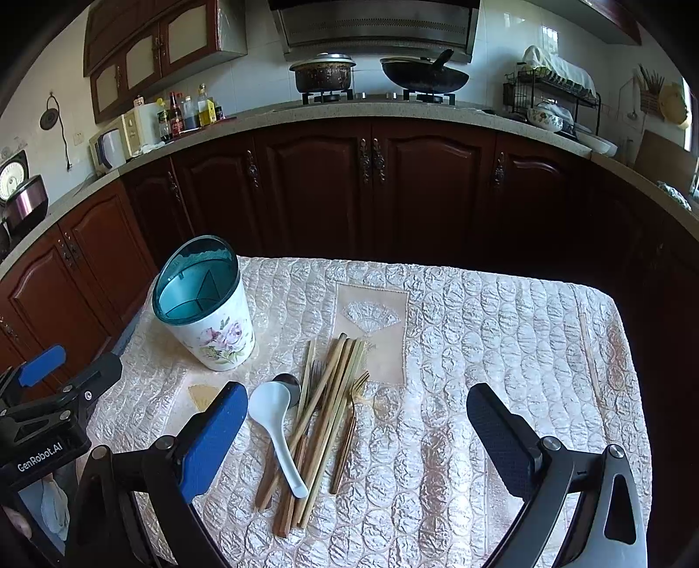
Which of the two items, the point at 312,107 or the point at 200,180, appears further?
the point at 200,180

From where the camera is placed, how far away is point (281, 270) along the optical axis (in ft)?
1.293

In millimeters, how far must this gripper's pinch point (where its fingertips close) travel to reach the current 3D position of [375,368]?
195

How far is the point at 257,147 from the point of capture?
0.746 metres

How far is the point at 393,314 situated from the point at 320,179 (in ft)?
2.162

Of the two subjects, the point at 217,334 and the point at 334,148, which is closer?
the point at 217,334

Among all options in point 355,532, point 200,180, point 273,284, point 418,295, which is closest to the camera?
point 355,532

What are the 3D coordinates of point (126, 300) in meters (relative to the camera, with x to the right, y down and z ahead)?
(-1.136, -0.055, 1.002)

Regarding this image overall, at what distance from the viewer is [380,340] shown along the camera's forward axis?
34.7 centimetres

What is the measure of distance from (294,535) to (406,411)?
0.178m

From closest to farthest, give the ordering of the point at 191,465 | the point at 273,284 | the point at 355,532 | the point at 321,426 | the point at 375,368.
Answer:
the point at 191,465 → the point at 355,532 → the point at 321,426 → the point at 375,368 → the point at 273,284

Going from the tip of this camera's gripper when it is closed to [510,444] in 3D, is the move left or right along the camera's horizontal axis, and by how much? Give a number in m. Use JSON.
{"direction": "right", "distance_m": 0.050}

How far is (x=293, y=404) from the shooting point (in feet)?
0.952

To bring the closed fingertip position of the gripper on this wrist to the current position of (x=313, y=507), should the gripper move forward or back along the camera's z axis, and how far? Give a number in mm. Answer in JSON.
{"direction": "forward", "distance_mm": 76}

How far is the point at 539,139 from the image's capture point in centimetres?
56.1

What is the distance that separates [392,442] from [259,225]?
950mm

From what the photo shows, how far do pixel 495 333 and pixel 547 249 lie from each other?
800 millimetres

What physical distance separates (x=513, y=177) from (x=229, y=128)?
3.153ft

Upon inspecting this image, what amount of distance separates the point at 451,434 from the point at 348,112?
0.819m

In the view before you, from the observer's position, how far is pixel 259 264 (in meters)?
0.404

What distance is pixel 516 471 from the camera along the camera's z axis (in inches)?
2.43

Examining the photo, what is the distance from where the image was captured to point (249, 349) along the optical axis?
1.136 feet

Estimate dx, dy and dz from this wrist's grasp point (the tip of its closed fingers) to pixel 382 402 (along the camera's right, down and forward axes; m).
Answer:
(0.032, 0.065, 0.158)

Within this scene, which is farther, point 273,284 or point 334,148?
point 334,148

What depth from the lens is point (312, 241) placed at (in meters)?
1.000

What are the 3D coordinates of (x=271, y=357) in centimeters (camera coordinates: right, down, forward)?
(-10.4, 6.0, 33.8)

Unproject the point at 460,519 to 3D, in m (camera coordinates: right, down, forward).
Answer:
(0.102, 0.196, 0.182)
